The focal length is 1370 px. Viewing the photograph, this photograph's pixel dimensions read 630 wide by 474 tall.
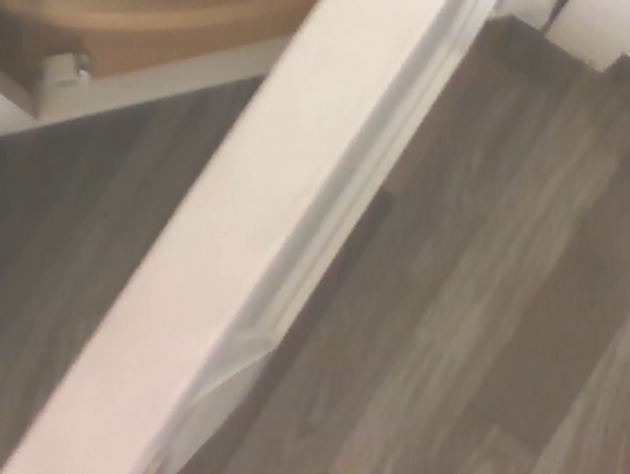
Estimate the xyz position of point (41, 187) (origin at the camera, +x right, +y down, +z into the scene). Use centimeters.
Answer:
(-20.9, -3.8, 105.0)

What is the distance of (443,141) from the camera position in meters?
1.059

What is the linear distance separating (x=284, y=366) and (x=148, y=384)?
80.6cm

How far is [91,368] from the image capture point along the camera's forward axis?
0.246 m

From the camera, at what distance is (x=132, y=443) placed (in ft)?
0.804

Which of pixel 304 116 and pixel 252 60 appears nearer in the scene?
pixel 304 116

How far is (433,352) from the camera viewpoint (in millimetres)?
1048

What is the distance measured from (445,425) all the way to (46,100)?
0.381 metres

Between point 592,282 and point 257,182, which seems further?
point 592,282

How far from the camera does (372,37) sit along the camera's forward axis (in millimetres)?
250

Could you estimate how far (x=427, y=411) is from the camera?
104.6 centimetres

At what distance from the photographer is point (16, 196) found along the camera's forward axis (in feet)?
3.443

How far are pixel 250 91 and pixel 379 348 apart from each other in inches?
8.65

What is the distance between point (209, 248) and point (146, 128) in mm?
819

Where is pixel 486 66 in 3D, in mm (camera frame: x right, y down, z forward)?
(133, -132, 1062)

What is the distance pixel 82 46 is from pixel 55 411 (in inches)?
28.90

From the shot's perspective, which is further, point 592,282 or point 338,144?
point 592,282

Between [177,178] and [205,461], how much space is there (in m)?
0.215

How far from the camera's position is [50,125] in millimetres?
1052

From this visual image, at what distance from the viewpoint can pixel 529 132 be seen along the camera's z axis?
41.68 inches

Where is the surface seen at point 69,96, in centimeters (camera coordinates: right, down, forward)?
(-17.3, -9.9, 96.3)
